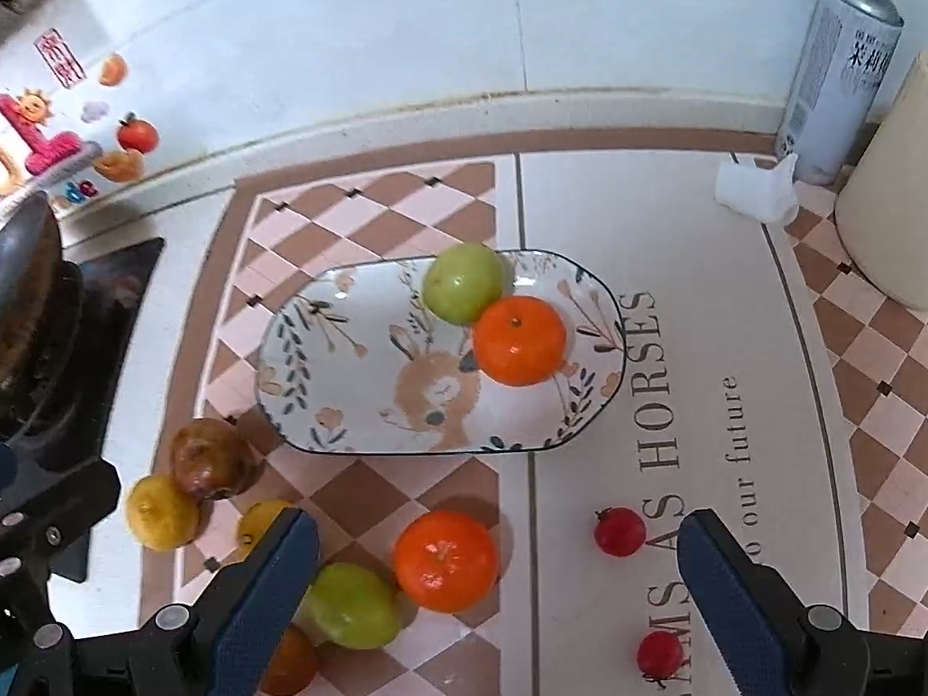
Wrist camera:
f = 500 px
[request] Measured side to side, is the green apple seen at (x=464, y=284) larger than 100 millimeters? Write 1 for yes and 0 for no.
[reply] 0
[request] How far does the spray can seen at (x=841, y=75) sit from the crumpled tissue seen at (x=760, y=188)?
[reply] 146 millimeters.
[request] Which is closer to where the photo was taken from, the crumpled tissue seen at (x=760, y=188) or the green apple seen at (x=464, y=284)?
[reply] The green apple.
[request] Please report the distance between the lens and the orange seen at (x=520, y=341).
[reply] 316 millimeters.
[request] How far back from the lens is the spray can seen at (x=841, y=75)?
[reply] 298 millimeters.
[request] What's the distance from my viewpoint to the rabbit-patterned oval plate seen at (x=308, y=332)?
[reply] 392 millimeters.
